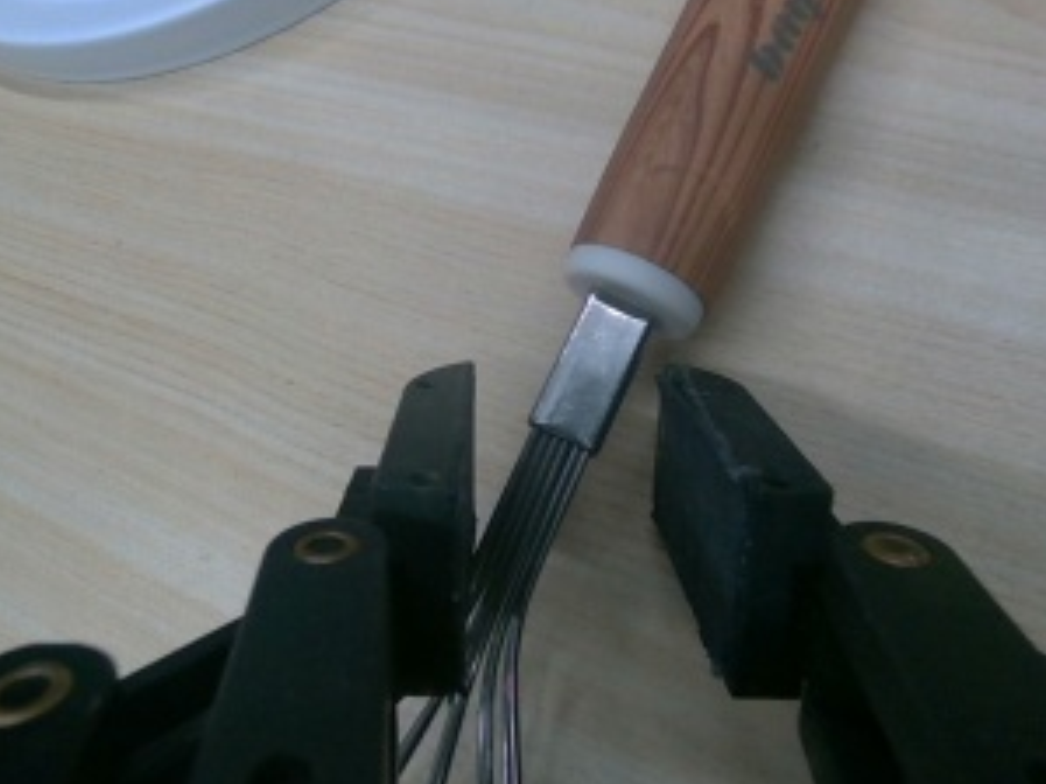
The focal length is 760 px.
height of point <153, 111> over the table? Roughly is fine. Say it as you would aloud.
zero millimetres
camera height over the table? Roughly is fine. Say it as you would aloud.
one hundred sixteen millimetres
